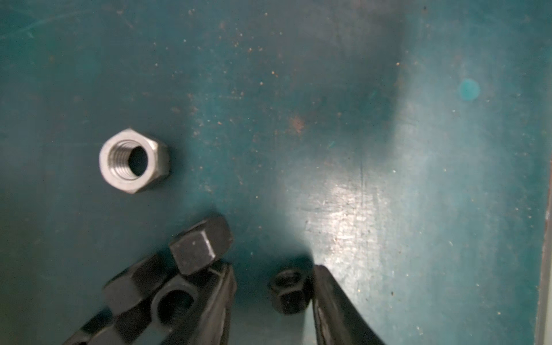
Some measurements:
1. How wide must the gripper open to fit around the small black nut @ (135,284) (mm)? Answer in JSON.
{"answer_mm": 13}
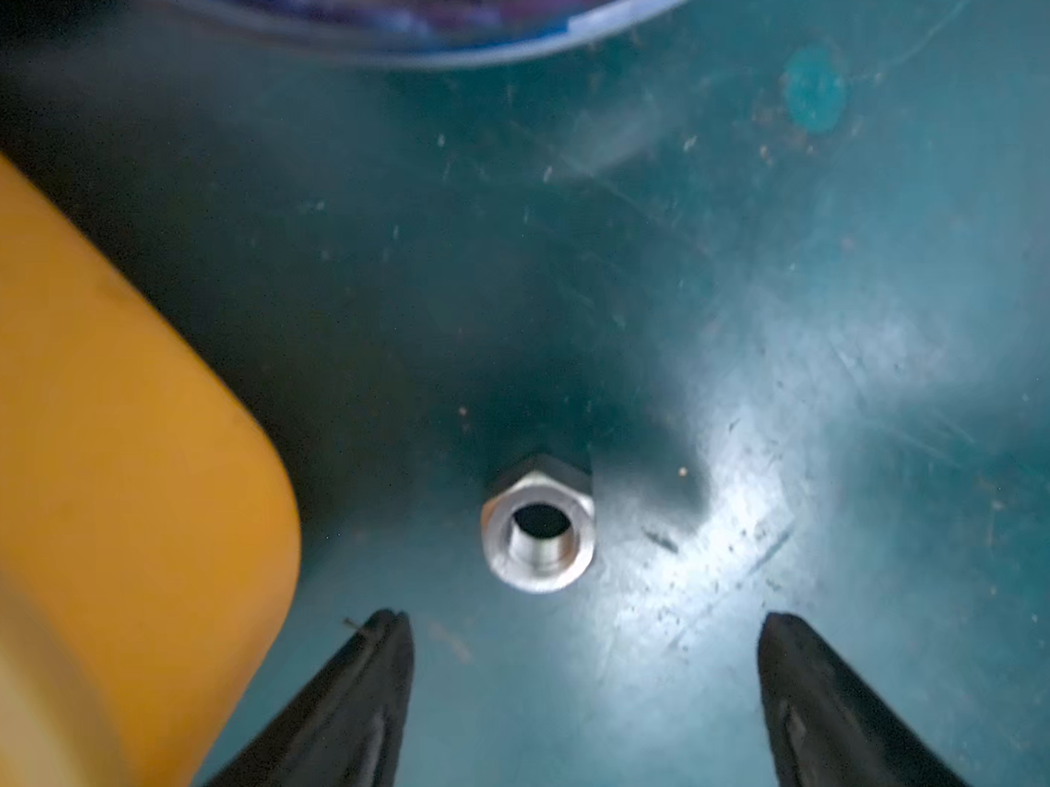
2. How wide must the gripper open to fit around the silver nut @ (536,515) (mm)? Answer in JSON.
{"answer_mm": 23}
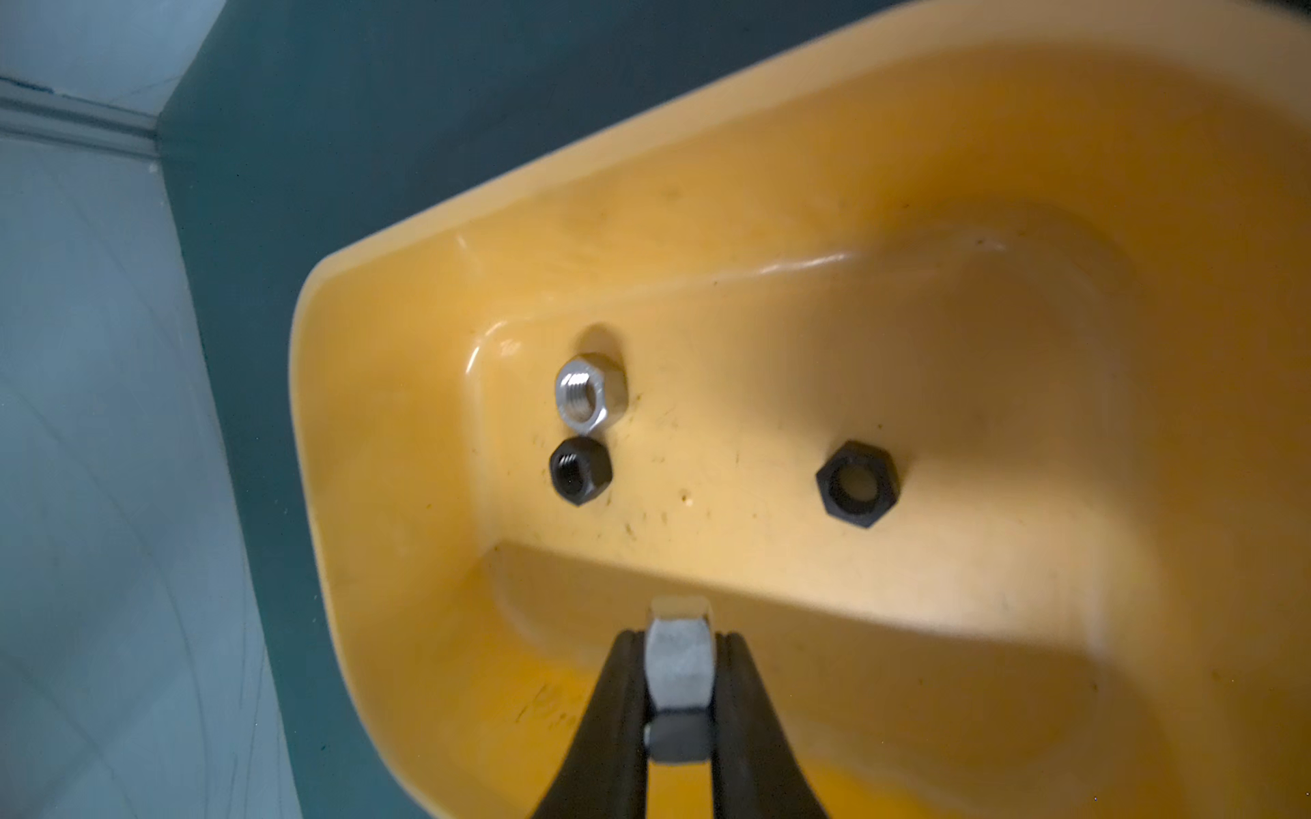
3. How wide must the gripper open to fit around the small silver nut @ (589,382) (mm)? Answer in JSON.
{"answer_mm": 26}
